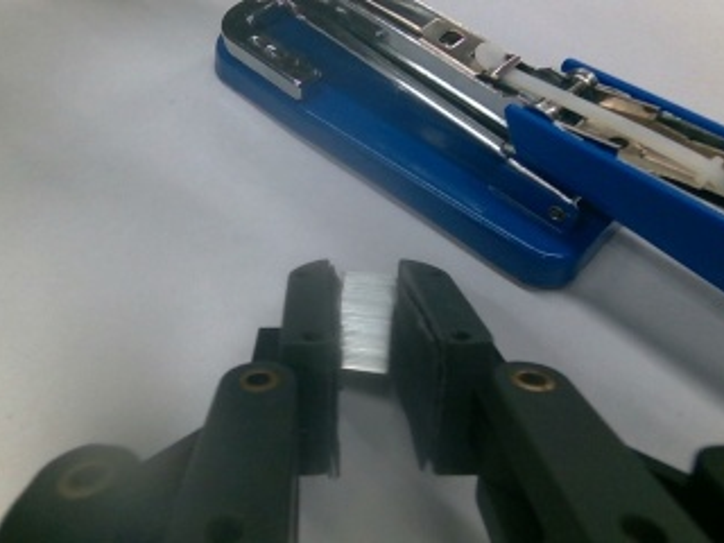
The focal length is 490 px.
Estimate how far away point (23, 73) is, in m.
0.172
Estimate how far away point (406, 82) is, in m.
0.126
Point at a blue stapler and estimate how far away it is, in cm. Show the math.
Position in the image: (530, 152)
Opposite edges: (482, 257), (551, 70)
Size in the image = √((551 - 482)² + (257 - 70)²) = 199 px
True size ≈ 4.6 cm
Distance = focal length × true size / size in the image = 490 × 4.6 / 199 = 11.3 cm
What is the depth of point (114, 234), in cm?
13.2
